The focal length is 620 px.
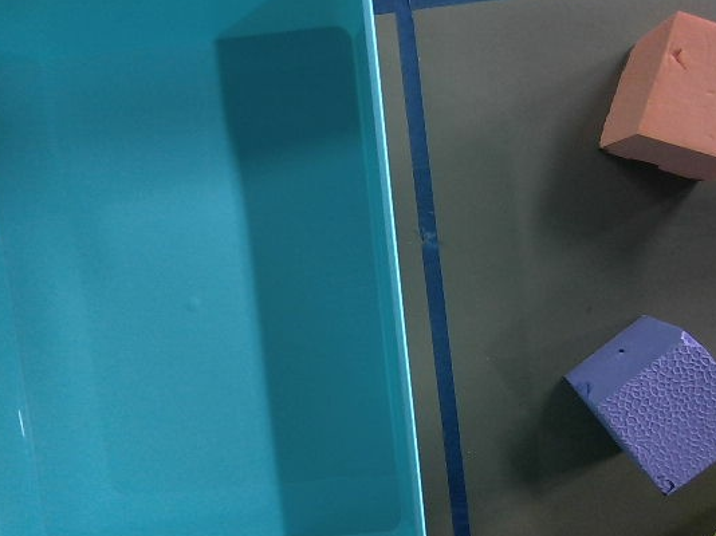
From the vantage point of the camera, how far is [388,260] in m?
0.272

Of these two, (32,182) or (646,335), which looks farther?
(32,182)

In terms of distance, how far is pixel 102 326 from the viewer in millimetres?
373

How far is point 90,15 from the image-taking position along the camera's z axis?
0.308 metres

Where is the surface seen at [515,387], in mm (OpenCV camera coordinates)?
(93, 71, 367)

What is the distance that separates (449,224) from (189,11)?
0.587 ft

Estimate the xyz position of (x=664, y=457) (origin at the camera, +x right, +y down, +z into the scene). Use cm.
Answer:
(15.4, 9.5, 31.0)

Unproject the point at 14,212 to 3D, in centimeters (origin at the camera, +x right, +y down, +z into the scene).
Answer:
(-20.1, -3.3, 36.9)

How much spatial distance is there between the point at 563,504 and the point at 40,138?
37.6cm

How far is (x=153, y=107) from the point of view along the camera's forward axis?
0.361 metres

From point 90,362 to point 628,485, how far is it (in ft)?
1.081

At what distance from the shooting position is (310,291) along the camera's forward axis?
36.6 centimetres

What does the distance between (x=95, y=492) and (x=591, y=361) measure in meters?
0.307

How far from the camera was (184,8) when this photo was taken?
0.313 meters

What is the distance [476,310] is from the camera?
364mm

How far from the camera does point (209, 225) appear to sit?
14.38 inches

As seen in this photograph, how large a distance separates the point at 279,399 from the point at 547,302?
0.552 ft

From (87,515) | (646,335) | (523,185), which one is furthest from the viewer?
(87,515)

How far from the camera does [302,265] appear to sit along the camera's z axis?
1.198ft

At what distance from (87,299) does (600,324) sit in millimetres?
302

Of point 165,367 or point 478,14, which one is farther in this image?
point 165,367

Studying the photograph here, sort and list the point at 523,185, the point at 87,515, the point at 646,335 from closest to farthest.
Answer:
the point at 646,335 < the point at 523,185 < the point at 87,515
